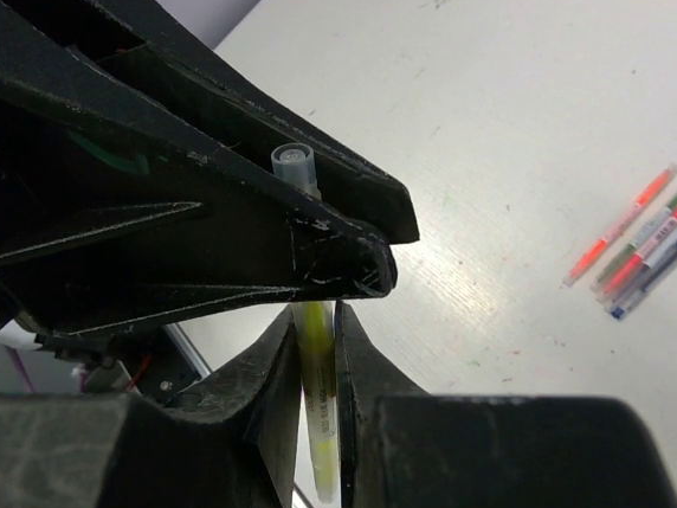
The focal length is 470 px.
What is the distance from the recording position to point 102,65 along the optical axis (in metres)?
0.088

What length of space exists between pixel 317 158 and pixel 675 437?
1.443ft

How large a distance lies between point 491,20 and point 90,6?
0.574m

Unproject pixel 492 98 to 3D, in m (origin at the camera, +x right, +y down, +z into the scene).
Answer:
(0.175, -0.176, 0.527)

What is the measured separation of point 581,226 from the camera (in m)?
0.455

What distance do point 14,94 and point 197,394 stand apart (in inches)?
2.19

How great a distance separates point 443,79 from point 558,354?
33.6 centimetres

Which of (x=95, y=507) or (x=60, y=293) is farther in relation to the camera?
(x=60, y=293)

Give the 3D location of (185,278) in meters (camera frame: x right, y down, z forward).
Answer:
(-0.035, 0.006, 0.104)

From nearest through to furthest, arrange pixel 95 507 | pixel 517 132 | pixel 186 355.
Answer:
pixel 95 507
pixel 517 132
pixel 186 355

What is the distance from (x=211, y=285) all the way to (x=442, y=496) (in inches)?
3.23

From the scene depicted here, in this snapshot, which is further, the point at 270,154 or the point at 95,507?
the point at 270,154

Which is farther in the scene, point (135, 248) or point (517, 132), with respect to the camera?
point (517, 132)

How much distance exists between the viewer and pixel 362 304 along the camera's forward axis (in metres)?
0.505

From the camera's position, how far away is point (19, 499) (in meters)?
0.029

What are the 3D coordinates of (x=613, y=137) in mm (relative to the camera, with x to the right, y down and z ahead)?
(280, -118, 470)

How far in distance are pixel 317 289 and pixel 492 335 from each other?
0.397 meters

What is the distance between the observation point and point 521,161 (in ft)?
1.622

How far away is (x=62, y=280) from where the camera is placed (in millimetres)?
107

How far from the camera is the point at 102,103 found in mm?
76

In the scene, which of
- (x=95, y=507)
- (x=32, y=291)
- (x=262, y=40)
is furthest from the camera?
(x=262, y=40)

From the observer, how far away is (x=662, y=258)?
42.1cm

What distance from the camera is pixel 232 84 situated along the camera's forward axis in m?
0.092
